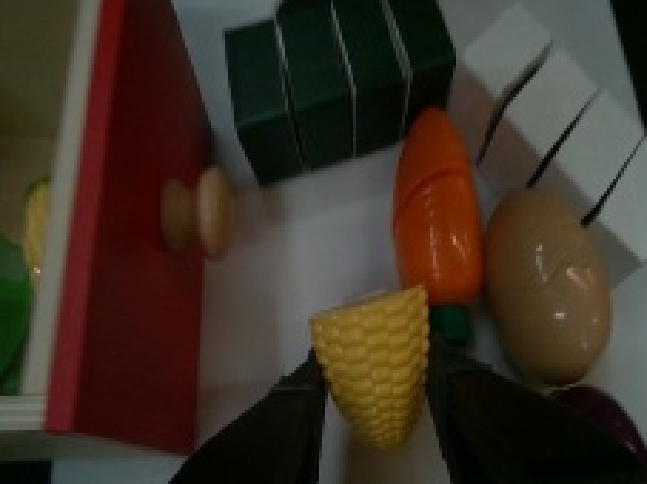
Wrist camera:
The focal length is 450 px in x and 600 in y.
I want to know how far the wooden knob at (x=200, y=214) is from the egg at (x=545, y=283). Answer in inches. ~4.4 inches
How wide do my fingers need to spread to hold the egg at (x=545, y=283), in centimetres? ~3.8 centimetres
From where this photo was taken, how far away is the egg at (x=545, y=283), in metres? ~0.148 metres
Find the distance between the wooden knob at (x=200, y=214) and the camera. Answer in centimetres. ~13.5 centimetres
